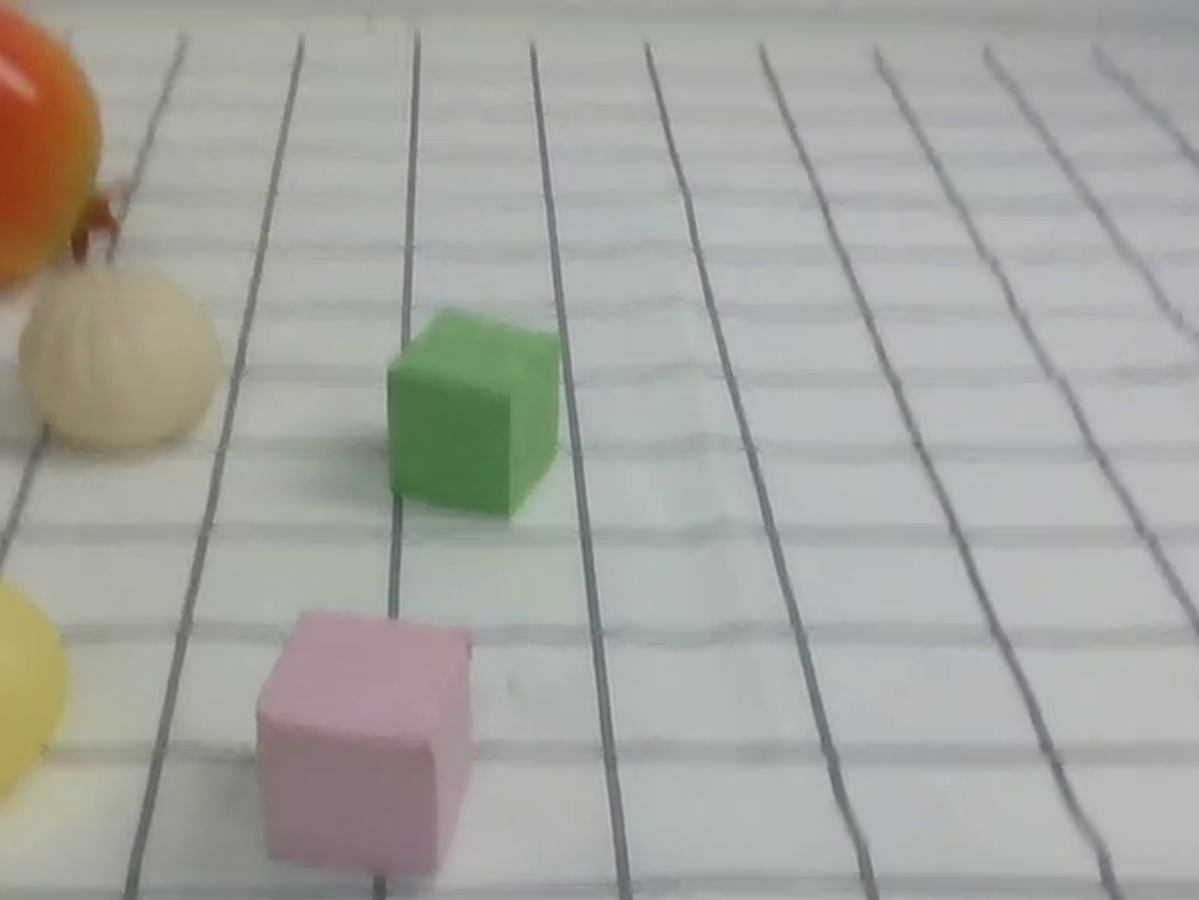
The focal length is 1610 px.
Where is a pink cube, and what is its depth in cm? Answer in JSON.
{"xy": [364, 702], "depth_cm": 30.0}
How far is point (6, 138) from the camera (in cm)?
45.5
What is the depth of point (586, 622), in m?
0.377
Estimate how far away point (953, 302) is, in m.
0.504
